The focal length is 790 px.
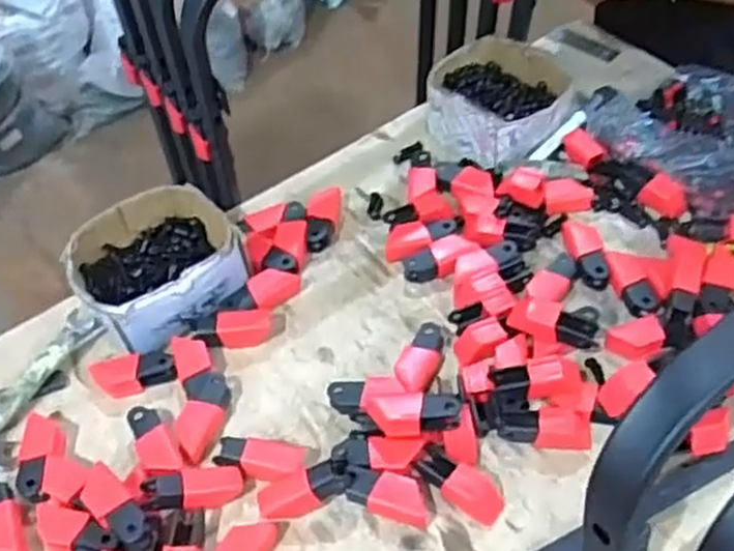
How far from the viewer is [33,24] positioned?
2.526 meters

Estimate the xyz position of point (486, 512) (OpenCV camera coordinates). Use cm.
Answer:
(10.9, 21.6, 71.7)

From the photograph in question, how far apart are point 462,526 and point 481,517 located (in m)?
0.020

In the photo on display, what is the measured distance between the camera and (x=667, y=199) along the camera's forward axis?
960 mm

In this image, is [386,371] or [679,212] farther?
[679,212]

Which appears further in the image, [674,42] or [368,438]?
[674,42]

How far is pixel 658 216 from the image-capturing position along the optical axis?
95.4 cm

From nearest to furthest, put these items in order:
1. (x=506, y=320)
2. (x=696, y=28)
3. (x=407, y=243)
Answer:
(x=506, y=320)
(x=407, y=243)
(x=696, y=28)

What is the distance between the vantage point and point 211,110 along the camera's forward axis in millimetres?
887

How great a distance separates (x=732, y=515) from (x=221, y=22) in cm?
270.8

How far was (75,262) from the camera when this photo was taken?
34.49 inches

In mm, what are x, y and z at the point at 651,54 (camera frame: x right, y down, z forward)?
(430, -334, 1175)

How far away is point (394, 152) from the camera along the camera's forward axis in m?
1.077

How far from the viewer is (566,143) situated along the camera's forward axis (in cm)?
103.1

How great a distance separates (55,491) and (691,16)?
1021 mm

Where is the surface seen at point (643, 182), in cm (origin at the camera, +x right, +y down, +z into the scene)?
(34.2, -11.5, 96.3)

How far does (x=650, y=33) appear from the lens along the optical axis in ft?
3.816

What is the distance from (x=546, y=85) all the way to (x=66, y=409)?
0.737 metres

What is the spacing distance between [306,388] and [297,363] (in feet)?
0.139

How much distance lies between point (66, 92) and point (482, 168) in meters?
1.990

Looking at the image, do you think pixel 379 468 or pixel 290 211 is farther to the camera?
pixel 290 211

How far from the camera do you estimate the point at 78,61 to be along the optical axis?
8.447 ft

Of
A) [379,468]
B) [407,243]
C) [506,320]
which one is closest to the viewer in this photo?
[379,468]
